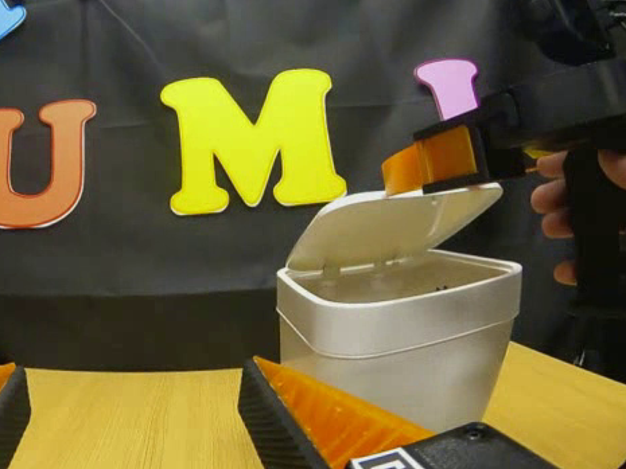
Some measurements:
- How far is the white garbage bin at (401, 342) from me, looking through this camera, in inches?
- That's 11.6 inches.
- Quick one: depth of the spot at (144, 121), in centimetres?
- Looks like 73.9 centimetres.
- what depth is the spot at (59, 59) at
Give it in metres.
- 0.684 metres or so.
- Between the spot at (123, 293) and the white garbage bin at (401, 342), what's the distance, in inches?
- I'd say 22.9 inches.
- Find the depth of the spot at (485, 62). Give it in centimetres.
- The depth is 87.4 centimetres.
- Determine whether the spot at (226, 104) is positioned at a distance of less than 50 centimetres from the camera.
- Nope.
